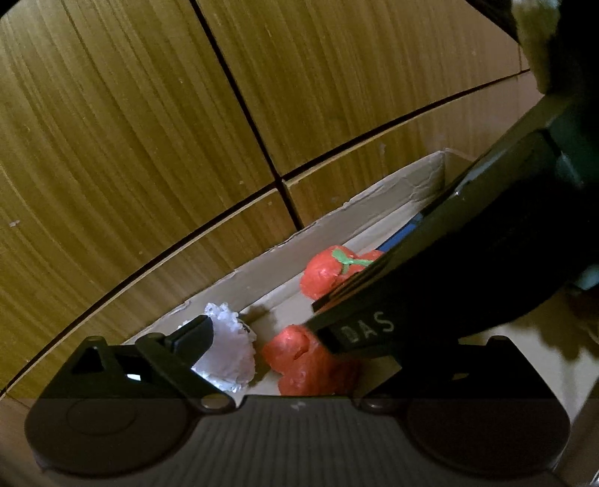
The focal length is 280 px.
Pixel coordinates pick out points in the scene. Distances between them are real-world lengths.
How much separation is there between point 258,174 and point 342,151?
70mm

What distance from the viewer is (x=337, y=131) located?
198 millimetres

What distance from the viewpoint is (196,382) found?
0.217ft

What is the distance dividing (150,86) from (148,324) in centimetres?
19.3

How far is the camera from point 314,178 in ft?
0.692

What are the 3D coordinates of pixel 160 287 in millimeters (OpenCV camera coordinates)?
(-112, 32, 204)

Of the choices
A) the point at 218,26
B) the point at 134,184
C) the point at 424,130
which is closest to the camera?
the point at 218,26

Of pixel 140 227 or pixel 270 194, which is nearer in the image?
pixel 140 227

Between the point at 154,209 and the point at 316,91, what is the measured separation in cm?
13.8

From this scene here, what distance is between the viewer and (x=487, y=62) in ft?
0.677

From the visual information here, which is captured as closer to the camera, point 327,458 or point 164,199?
point 327,458

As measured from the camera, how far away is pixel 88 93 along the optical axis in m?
0.109

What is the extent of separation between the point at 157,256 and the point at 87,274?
0.062 m

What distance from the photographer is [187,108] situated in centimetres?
14.5

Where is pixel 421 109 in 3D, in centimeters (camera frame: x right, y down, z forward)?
(11.3, -12.7, 21.5)

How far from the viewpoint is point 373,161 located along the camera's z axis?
224 mm

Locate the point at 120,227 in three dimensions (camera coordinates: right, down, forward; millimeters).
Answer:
(-123, -14, 165)

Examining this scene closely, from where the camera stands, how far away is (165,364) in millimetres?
73

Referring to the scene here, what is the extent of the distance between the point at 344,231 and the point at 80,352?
21.4 cm

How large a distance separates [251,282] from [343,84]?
17.3 cm

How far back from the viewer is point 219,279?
0.226m

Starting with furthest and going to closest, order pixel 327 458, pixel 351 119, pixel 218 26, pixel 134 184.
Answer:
pixel 351 119, pixel 134 184, pixel 218 26, pixel 327 458

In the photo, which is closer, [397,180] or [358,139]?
[358,139]
